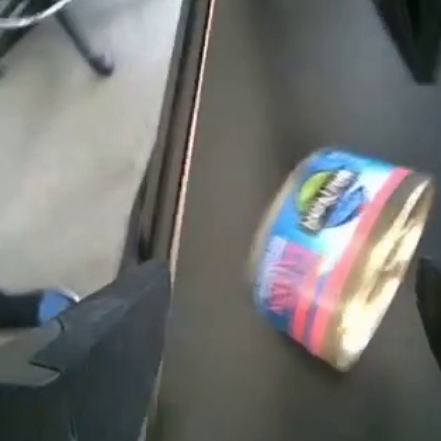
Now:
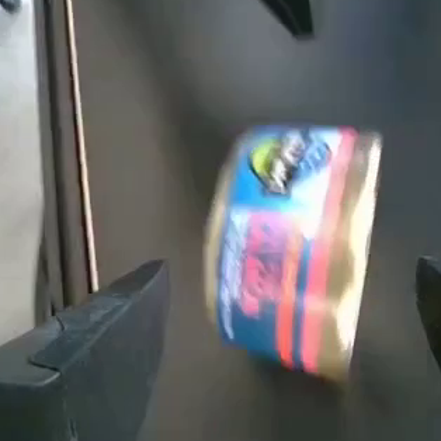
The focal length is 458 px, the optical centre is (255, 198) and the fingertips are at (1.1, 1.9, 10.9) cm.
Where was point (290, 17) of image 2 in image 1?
[415, 65]
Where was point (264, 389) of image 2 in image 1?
[286, 361]
